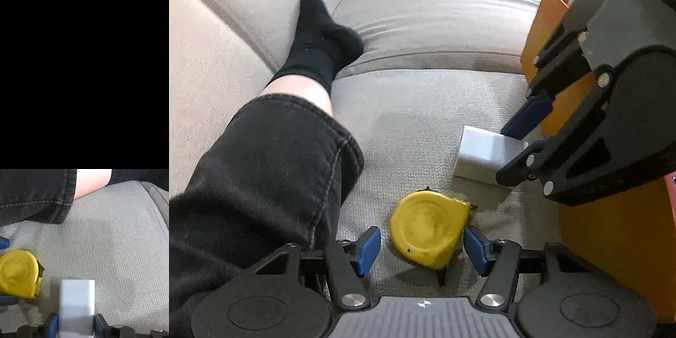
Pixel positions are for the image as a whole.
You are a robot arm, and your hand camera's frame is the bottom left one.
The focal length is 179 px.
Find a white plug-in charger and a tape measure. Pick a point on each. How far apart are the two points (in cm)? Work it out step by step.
White plug-in charger: pixel (77, 305), depth ≈ 13.7 cm
Tape measure: pixel (16, 275), depth ≈ 18.1 cm
Difference in the image plane ≈ 6.7 cm
Depth difference = 18.1 − 13.7 = 4.4 cm
Distance = √(difference in the image plane² + depth difference²) = √(6.7² + 4.4²) = 8.0 cm
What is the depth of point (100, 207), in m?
0.228
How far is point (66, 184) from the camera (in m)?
0.183
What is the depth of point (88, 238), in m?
0.217
